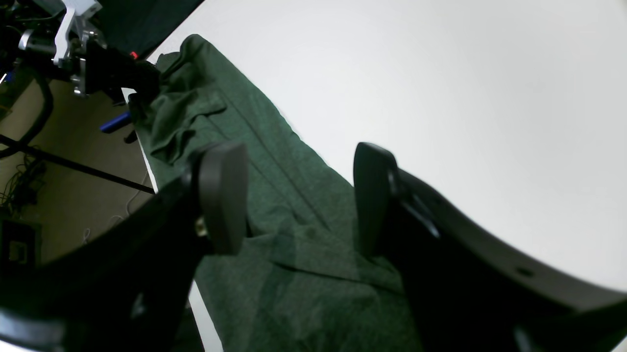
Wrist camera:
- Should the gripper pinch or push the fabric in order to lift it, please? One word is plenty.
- Pinch
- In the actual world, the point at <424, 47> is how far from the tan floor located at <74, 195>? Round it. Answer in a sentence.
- Going straight from the point at <424, 47> to the tan floor located at <74, 195> covers 2.31m.
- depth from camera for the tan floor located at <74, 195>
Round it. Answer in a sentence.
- The range from the camera to the tan floor located at <74, 195> is 1.79m.
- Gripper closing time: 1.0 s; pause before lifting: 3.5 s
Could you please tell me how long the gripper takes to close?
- 1.0 s
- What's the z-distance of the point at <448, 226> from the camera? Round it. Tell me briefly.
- The camera depth at the point at <448, 226> is 0.06m.
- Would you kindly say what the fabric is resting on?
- The fabric is lying on a white tabletop.
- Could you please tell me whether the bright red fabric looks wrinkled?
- It's dark green, and wrinkled.
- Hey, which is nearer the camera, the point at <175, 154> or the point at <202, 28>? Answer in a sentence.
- Weighing the point at <175, 154> against the point at <202, 28> for camera distance, the nearer is the point at <175, 154>.
